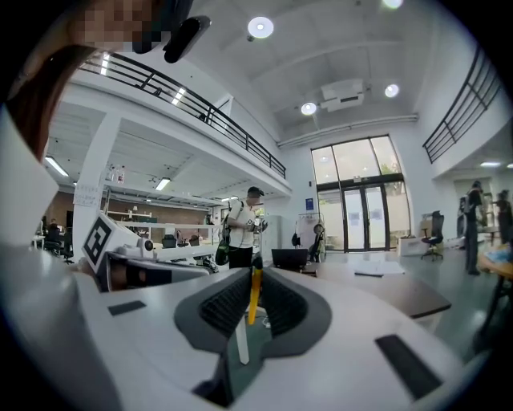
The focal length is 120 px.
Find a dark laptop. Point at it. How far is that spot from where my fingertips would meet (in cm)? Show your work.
Where the fingertips would meet: pixel (250, 263), depth ≈ 10.7 cm
Dark laptop: pixel (289, 258), depth ≈ 94.7 cm
Ahead = object depth - fingertip depth = 94.7 - 10.7 = 84.0 cm
Right of the fingertips ≈ 27.5 cm
Down from the fingertips ≈ 38.7 cm
Total distance = √(ahead² + right² + down²) = √(84.0² + 27.5² + 38.7²) = 96.5 cm
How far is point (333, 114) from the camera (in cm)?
355.4
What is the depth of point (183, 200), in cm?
186.0
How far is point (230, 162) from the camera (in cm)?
220.0
